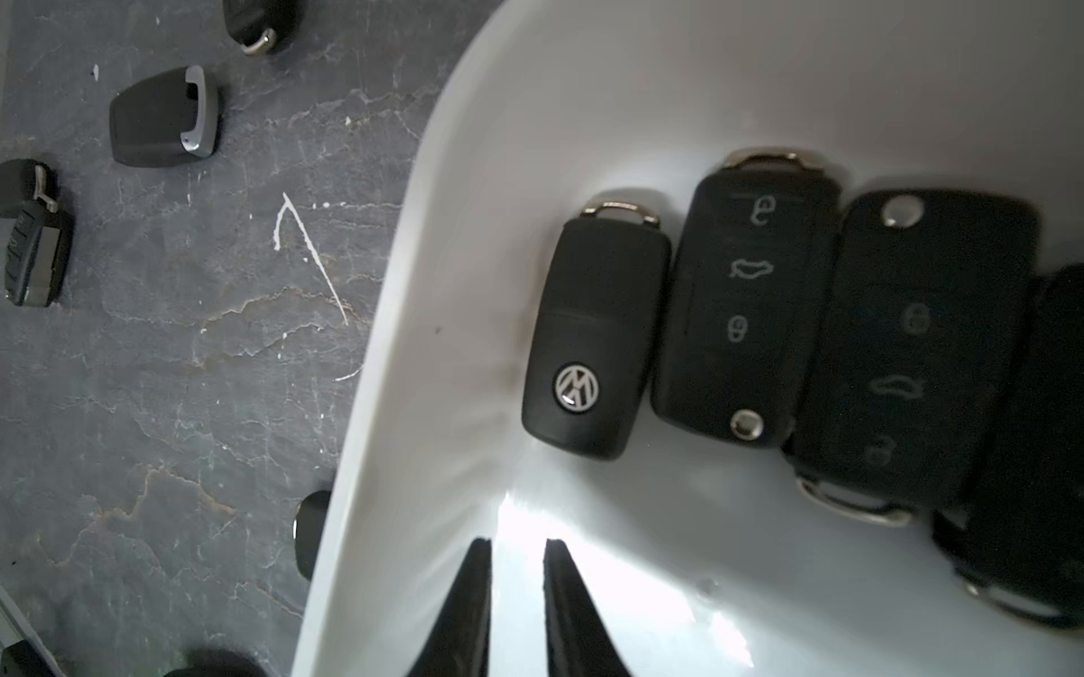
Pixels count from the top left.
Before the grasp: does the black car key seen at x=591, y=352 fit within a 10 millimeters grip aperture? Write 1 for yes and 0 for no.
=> 0
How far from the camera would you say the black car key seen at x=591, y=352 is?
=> 104 millimeters
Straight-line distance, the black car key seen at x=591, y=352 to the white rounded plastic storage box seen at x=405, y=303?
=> 53 millimeters
